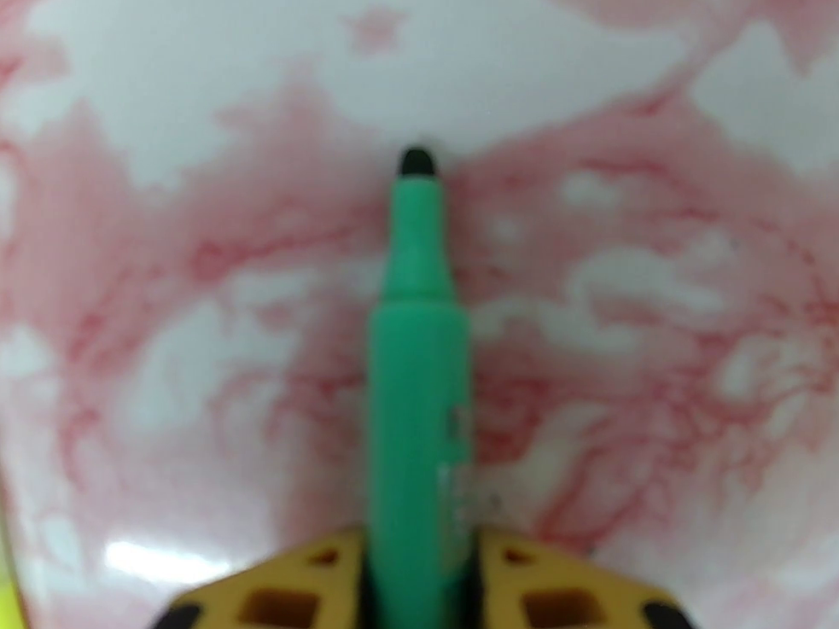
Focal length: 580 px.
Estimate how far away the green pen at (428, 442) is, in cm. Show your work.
Real size ≈ 1.4 cm
Edge pixels: (369, 442), (469, 442)
Size in the image = 469 − 369 = 100 px
Distance = focal length × real size ÷ size in the image = 580 × 1.4 ÷ 100 = 8.1 cm
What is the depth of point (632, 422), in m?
0.092
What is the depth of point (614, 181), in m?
0.091
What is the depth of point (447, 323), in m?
0.079
